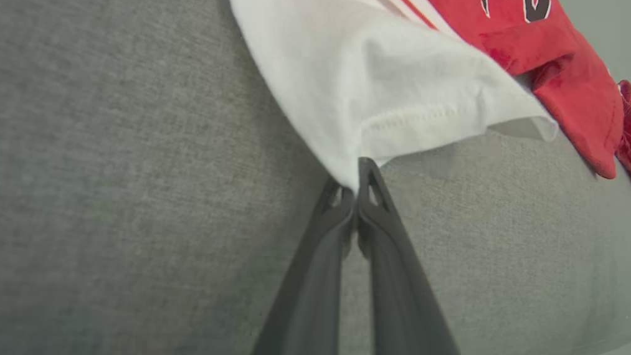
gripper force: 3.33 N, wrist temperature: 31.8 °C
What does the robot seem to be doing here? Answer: handling or folding clothing
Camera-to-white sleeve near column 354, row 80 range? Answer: 9.5 cm
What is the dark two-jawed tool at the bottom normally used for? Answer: gripping and holding things
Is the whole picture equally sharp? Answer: No, the gripper jaws in the foreground look blurry while the gray fabric surface is clearer.
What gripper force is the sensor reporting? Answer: 3.33 N
